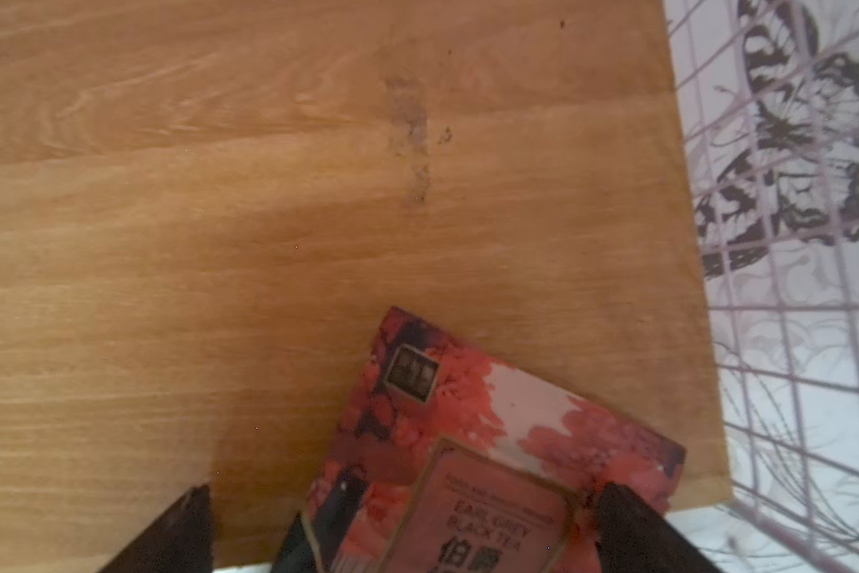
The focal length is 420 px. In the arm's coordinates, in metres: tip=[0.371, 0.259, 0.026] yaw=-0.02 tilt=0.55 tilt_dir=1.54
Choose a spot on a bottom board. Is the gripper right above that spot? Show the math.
Bottom board: at (204, 198)
Where the gripper would land: (407, 514)
Gap right in the picture ≈ -0.048 m
Gap up in the picture ≈ 0.067 m
Picture right, in the arm's axes = (cos(yaw), sin(yaw)) = (cos(-0.02), sin(-0.02)) = (1.000, -0.020)
Picture up, in the arm's axes = (-sin(yaw), cos(yaw)) = (0.020, 1.000)
Move = gap right · picture right + gap up · picture up = -0.048 · (1.000, -0.020) + 0.067 · (0.020, 1.000) = (-0.047, 0.068) m
Target = tip + move = (0.371, 0.259) + (-0.047, 0.068) = (0.324, 0.327) m
Distance to move = √((-0.047)² + 0.068²) = 0.083 m
Lined up (within 0.02 m)? 0.083 ≥ 0.02, so no
